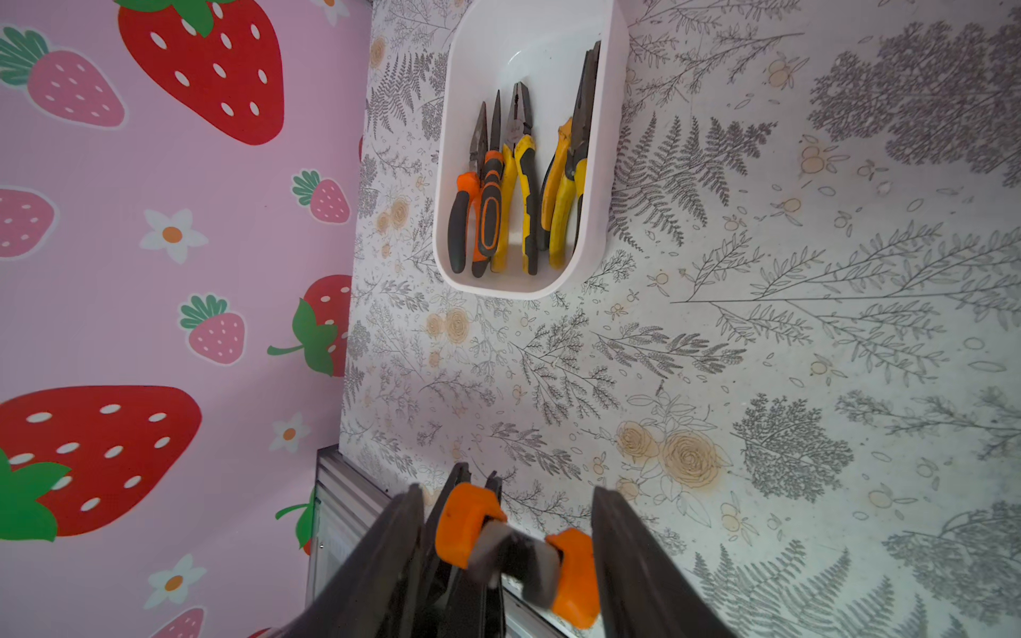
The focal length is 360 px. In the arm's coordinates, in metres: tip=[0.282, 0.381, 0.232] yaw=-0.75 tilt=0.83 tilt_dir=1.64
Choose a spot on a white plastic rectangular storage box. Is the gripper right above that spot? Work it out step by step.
White plastic rectangular storage box: at (519, 41)
Going straight down, the gripper lands at: (690, 405)
Error right in the image ≈ -0.138 m
Error up in the image ≈ 0.317 m
Image right, in the arm's axes = (cos(yaw), sin(yaw)) = (cos(-0.75), sin(-0.75)) = (0.732, -0.682)
Image up, in the arm's axes = (-sin(yaw), cos(yaw)) = (0.682, 0.732)
Move = error right × image right + error up × image up = -0.138 × (0.732, -0.682) + 0.317 × (0.682, 0.732) = (0.115, 0.326) m
Goal = tip + move = (0.282, 0.381) + (0.115, 0.326) = (0.397, 0.707) m
Length of the move = √(0.115² + 0.326²) = 0.346 m
Lined up (within 0.02 m)? 0.346 ≥ 0.02, so no
